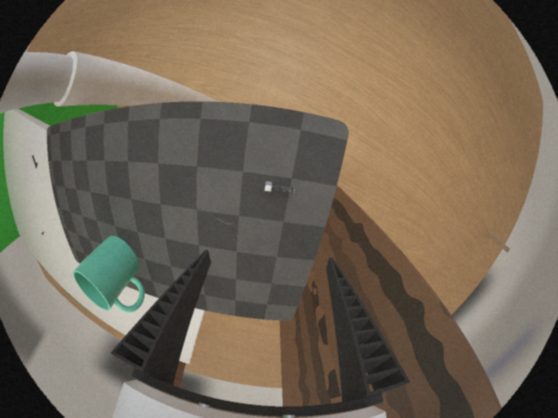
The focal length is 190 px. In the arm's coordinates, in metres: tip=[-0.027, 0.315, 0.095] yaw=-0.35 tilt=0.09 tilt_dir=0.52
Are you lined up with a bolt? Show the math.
Bolt: pixel (277, 188)
Going straight down, the gripper lands at: (268, 227)
Offset right in the image ≈ 0.008 m
Offset up in the image ≈ 0.048 m
Image right, in the arm's axes = (cos(yaw), sin(yaw)) = (cos(-0.35), sin(-0.35)) = (0.939, -0.343)
Image up, in the arm's axes = (-sin(yaw), cos(yaw)) = (0.343, 0.939)
Move = offset right * image right + offset up * image up = 0.008 * (0.939, -0.343) + 0.048 * (0.343, 0.939) = (0.024, 0.042) m
New position = tip + move = (-0.027, 0.315) + (0.024, 0.042) = (-0.003, 0.357) m
Length of the move = sqrt(0.024^2 + 0.042^2) = 0.048 m
Lined up (within 0.02 m)? 0.048 >= 0.02, so no
